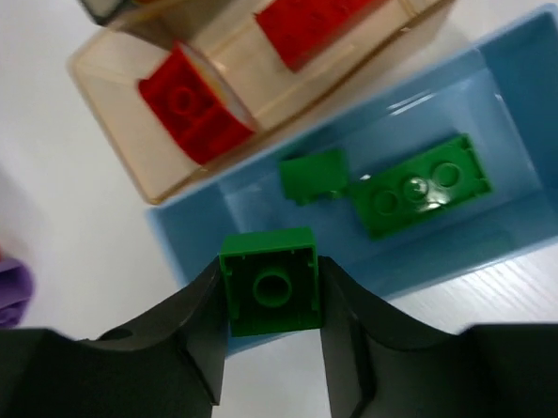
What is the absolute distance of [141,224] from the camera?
24.8 cm

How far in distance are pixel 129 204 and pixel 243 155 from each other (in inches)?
3.77

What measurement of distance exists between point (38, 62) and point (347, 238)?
0.787ft

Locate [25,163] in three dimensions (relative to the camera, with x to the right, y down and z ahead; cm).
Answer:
(-18.4, -3.3, 26.7)

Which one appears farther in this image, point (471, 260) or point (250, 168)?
point (250, 168)

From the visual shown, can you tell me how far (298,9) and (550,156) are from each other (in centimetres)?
13.5

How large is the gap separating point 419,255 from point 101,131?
0.21 meters

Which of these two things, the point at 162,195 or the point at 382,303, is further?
the point at 162,195

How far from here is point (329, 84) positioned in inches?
8.09

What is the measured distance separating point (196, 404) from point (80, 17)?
0.26m

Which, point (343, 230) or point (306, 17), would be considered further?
point (343, 230)

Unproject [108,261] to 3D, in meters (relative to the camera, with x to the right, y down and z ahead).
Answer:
(-0.120, 0.037, 0.259)

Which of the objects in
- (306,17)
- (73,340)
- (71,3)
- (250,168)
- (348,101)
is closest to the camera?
(73,340)

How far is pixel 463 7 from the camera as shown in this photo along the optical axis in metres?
0.18

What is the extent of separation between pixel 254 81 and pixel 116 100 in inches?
3.00

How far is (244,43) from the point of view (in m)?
0.21

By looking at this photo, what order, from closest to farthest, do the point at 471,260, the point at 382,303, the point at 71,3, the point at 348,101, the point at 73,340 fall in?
the point at 73,340, the point at 382,303, the point at 471,260, the point at 348,101, the point at 71,3

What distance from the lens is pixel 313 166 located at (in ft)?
0.59

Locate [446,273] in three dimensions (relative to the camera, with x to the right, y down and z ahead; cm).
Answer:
(6.3, 2.4, 13.8)

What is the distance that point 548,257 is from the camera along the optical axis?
7.46 inches

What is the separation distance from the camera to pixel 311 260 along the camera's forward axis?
0.12m

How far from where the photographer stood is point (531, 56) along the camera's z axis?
138mm

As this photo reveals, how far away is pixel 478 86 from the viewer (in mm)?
184
